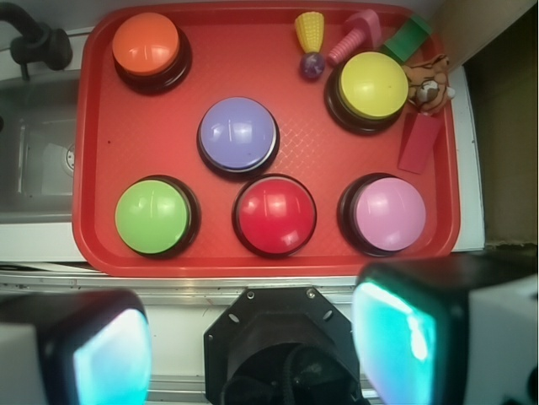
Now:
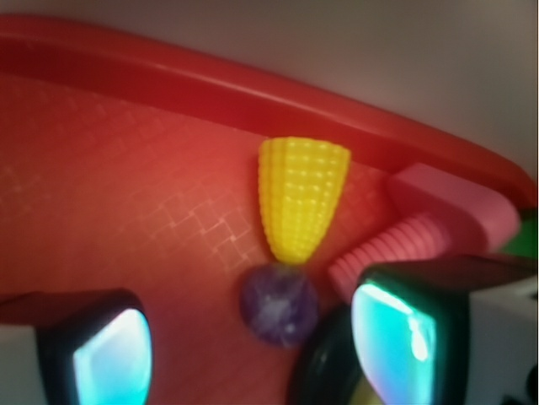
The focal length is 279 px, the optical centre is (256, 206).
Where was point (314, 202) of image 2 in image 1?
[315, 32]
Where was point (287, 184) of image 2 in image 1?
[305, 29]
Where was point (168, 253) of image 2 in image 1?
[274, 67]
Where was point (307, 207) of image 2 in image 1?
[313, 34]
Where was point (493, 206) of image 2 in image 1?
[368, 13]
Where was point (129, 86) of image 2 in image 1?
[247, 19]
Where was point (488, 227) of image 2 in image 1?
[366, 19]
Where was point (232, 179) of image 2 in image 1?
[287, 40]
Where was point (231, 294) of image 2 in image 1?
[297, 75]
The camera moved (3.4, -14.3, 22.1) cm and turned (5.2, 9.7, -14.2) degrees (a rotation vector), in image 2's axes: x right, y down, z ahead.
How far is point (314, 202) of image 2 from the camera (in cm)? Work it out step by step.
Match in image 1: (315, 32)
Lens distortion: too large to triangulate
Depth by eye ~ 9.2 cm
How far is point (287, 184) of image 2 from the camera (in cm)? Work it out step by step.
Match in image 1: (305, 29)
Lens distortion: too large to triangulate
Depth by eye ~ 9.1 cm
